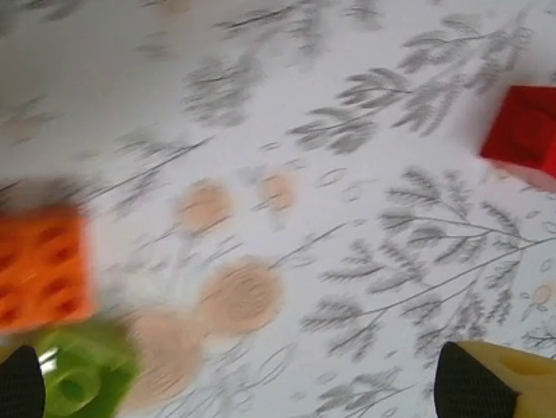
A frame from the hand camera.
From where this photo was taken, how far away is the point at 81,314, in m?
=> Looks like 0.160 meters.
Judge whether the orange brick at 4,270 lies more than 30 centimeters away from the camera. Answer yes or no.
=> No.
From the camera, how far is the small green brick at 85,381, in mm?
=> Somewhere near 166 millimeters.
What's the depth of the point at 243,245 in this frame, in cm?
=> Looks like 19.6 centimeters.
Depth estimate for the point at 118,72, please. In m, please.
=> Roughly 0.165 meters.
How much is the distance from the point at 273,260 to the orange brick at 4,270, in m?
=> I get 0.093 meters.
